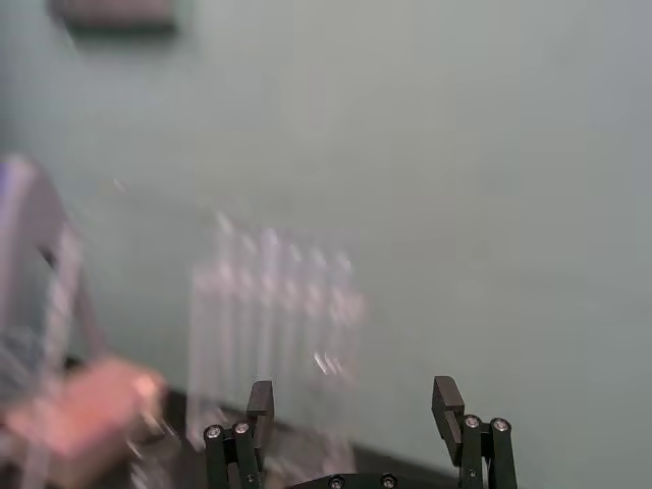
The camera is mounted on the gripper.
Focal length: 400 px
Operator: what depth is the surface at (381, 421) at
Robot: 728 mm
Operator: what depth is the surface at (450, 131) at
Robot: 589 mm
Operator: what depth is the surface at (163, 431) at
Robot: 373 mm
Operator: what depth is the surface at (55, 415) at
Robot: 366 mm
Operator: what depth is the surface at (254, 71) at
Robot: 661 mm
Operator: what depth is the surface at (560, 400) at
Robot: 623 mm
